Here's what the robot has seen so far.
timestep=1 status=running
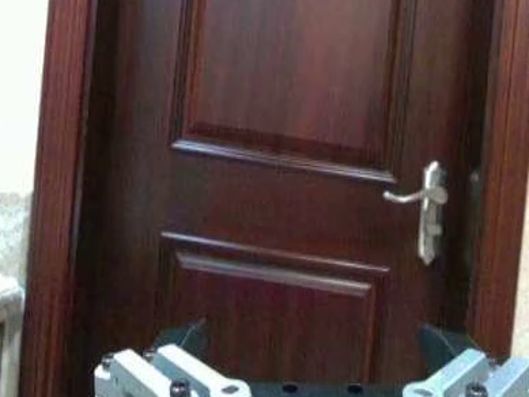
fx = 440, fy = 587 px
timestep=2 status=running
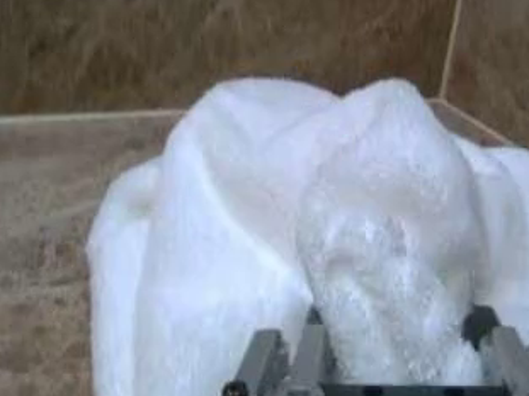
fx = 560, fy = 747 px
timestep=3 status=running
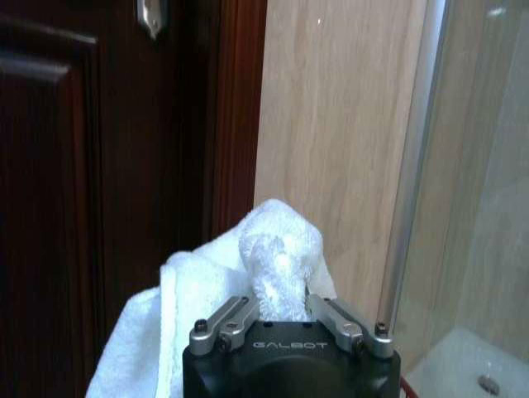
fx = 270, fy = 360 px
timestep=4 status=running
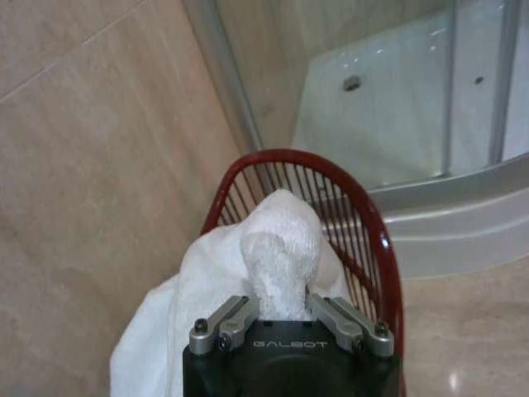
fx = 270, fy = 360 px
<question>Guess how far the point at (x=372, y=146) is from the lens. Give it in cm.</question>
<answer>50.6 cm.</answer>
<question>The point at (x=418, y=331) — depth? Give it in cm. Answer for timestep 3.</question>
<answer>69.8 cm.</answer>
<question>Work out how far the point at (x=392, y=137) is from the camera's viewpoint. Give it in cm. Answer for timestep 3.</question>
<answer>63.3 cm.</answer>
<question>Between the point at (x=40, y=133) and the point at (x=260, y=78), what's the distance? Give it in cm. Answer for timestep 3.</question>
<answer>28.6 cm.</answer>
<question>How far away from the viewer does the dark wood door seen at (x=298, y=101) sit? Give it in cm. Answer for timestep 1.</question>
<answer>82.6 cm.</answer>
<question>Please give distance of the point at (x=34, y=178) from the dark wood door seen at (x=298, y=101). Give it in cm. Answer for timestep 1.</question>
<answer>46.0 cm.</answer>
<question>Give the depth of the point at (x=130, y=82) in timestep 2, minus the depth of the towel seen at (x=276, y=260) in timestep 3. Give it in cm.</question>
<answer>21.4 cm.</answer>
